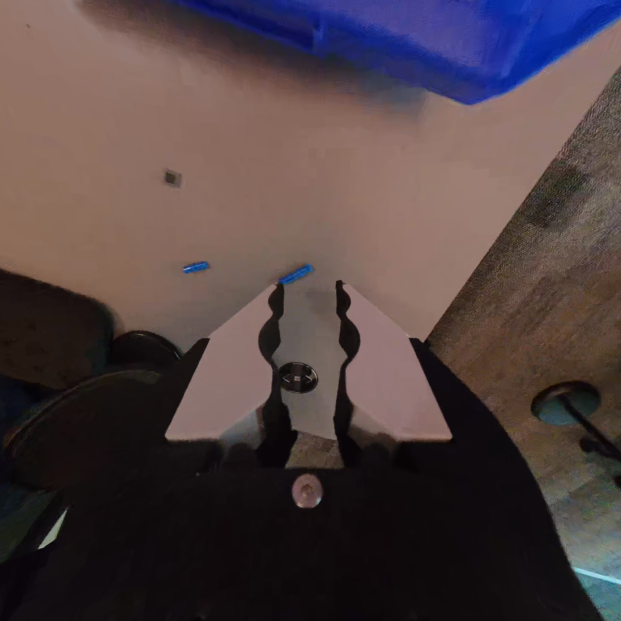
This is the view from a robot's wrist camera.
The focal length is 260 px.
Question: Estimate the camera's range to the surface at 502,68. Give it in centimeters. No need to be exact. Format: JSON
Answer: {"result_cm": 8}

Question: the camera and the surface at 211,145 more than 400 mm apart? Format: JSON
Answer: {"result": false}

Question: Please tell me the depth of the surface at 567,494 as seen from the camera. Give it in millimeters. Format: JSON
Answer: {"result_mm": 1535}

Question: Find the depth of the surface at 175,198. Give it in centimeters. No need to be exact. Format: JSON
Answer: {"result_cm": 16}

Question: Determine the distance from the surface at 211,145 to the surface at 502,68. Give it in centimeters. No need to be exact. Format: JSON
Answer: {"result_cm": 13}

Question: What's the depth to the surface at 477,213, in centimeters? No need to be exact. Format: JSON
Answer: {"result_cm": 15}

